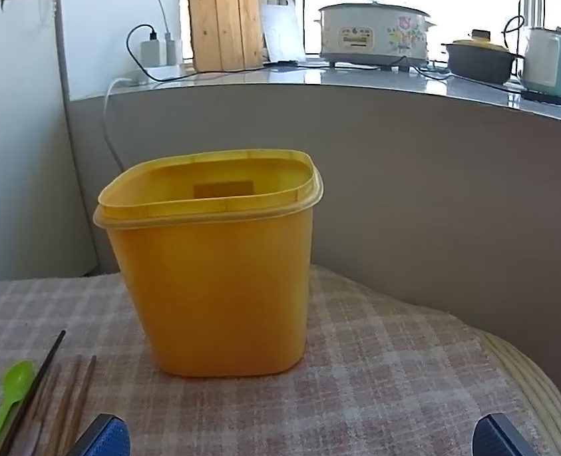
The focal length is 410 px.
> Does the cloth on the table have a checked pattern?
Yes, the cloth has a checked pattern.
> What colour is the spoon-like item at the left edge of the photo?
It is bright green.
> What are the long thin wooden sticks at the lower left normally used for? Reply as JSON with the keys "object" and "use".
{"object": "chopsticks", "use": "picking up and eating food"}
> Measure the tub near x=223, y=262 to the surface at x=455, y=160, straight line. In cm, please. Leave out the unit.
25
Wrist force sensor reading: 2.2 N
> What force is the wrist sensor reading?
The wrist force sensor reads 2.2 N.
